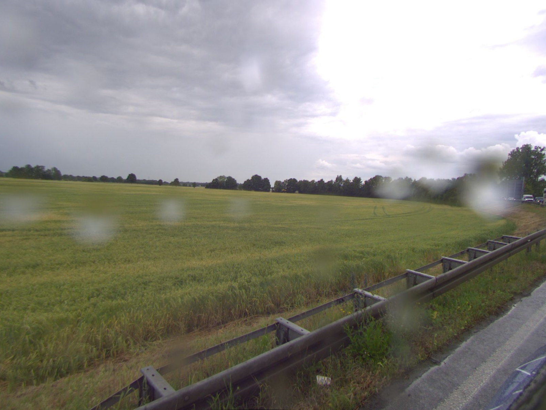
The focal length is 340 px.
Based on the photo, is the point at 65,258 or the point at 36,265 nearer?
the point at 36,265

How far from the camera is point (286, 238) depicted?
17.3 m

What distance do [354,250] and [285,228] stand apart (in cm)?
920

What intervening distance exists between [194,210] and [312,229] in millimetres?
17583

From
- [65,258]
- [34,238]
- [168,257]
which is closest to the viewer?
[65,258]

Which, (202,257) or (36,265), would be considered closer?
(36,265)

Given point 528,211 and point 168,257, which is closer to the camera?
point 168,257

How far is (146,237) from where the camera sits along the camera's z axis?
49.4 ft

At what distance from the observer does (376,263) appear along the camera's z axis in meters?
11.0

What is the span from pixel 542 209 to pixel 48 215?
73.7 metres

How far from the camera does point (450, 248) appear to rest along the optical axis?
54.5 ft

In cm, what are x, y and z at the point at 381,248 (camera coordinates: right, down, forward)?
(465, 181, 1484)

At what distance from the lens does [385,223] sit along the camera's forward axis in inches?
1257

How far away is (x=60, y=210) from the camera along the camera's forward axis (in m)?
26.2

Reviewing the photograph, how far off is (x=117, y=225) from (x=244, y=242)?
28.1 ft

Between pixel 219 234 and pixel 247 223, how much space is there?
7.97 meters

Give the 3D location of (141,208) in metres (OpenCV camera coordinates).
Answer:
(-13.27, 0.39, 33.46)

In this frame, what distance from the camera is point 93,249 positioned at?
11.7 m

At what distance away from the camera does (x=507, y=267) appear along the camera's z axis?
24.2ft

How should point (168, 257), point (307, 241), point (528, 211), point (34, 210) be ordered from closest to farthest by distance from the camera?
point (168, 257)
point (307, 241)
point (34, 210)
point (528, 211)

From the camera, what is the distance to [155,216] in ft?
86.8

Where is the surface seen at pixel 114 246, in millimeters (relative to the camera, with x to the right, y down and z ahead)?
(-5918, 1511, 12393)

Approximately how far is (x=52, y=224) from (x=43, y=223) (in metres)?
0.52
